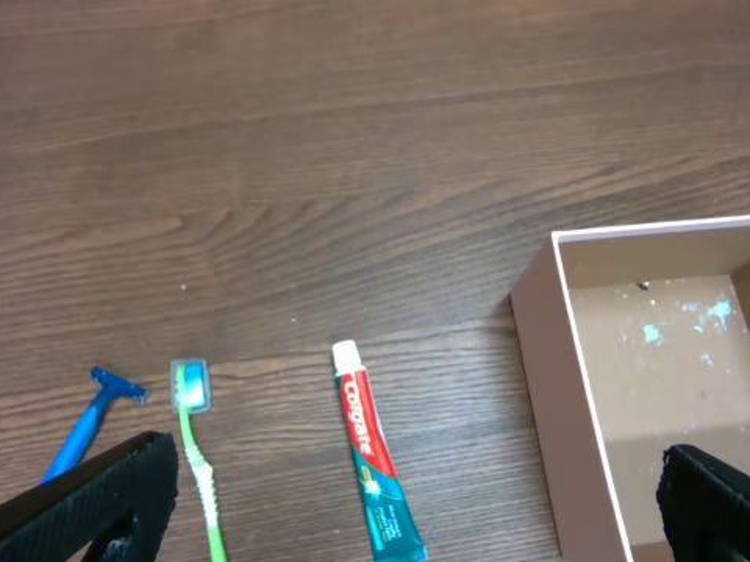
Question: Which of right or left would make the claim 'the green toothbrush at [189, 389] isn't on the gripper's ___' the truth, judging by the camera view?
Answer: right

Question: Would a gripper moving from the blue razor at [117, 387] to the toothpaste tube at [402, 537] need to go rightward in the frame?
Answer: yes

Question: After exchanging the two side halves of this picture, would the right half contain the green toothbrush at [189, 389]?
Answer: yes

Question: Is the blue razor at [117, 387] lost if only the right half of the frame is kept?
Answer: yes

